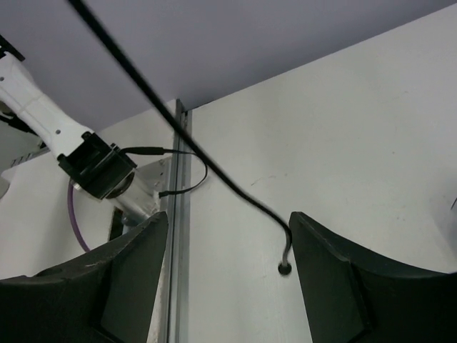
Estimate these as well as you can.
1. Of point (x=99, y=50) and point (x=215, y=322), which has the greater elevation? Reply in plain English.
Point (x=99, y=50) is higher.
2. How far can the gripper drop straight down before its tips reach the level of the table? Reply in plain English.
The tips are 234 millimeters up.
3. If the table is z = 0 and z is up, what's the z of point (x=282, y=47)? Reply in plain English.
It's 30 millimeters up.
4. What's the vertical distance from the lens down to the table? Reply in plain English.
The camera is at 355 millimeters.
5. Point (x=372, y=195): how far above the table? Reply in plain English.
Its height is 0 millimeters.
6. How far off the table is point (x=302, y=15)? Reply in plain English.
Its height is 77 millimeters.
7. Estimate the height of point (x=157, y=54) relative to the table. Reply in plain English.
Its height is 124 millimeters.
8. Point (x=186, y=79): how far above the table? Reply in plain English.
Its height is 46 millimeters.
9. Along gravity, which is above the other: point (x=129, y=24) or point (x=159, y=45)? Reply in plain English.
Point (x=129, y=24) is higher.
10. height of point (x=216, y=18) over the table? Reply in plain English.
Its height is 139 millimeters.
